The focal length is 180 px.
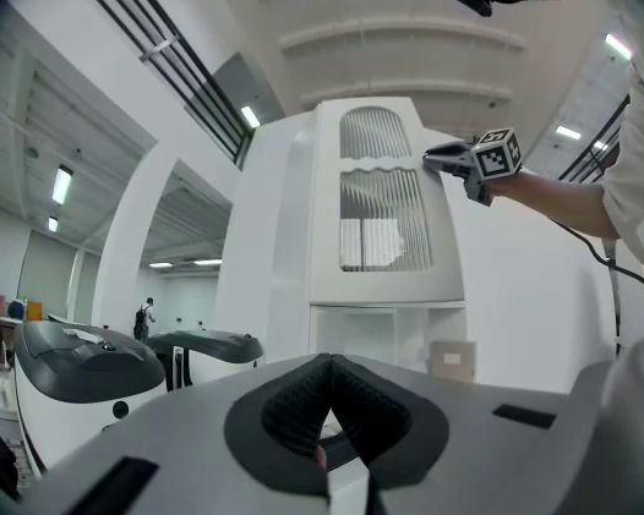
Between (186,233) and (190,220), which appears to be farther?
(186,233)

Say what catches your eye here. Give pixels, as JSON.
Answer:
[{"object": "cabinet", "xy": [387, 212]}]

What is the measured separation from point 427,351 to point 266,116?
182.50 inches

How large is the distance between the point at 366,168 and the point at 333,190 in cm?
9.9

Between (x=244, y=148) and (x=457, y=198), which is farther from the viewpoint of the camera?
(x=244, y=148)

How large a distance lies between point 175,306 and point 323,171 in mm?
7383

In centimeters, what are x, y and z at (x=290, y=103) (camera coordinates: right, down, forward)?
(-70.6, -338.8, 338.9)

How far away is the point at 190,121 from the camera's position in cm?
125.7

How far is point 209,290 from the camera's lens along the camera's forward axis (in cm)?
514.0

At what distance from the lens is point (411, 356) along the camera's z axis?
1.003 metres

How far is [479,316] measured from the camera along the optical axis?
0.838 meters

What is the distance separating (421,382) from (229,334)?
1275mm

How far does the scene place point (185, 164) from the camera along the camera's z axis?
1298 mm

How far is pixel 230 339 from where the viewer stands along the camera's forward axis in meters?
0.979

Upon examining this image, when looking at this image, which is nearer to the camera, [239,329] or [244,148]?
[239,329]

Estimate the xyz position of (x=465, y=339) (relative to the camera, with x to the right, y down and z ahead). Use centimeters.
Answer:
(79.1, 45.1, 80.8)

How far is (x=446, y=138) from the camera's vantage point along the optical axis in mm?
1458

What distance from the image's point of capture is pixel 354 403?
0.258ft
